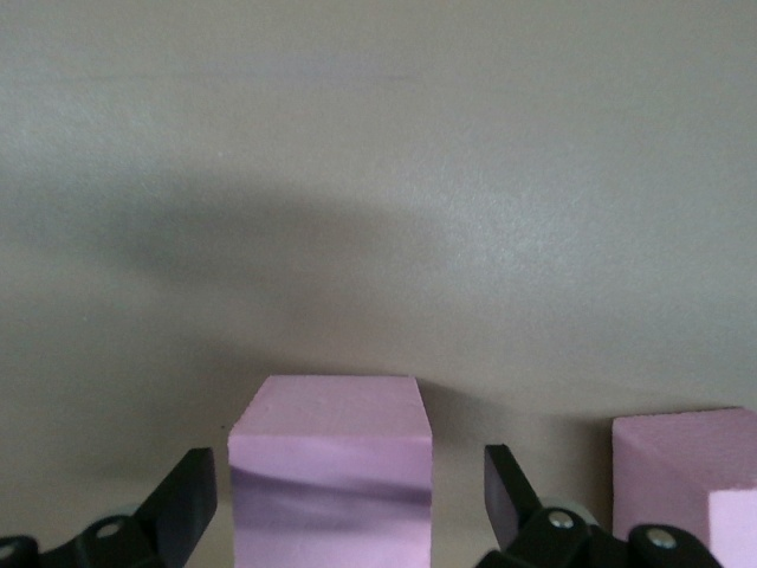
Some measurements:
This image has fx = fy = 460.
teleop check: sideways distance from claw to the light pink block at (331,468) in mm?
left by 4
